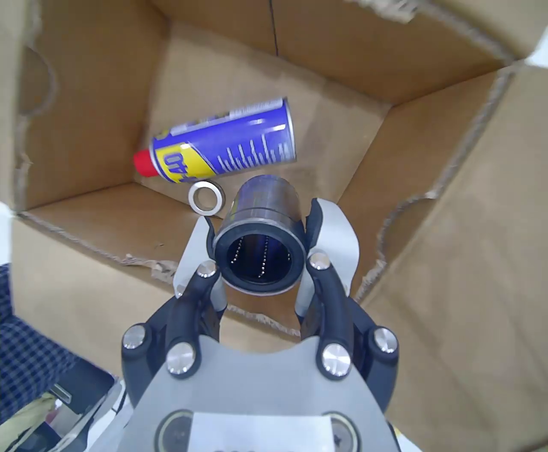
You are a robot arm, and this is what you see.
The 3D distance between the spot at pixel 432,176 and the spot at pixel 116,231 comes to 0.27 m.
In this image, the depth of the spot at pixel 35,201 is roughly 0.18 m.
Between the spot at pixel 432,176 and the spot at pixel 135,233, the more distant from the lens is the spot at pixel 135,233.
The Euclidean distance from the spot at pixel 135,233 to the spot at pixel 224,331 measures 0.13 m.
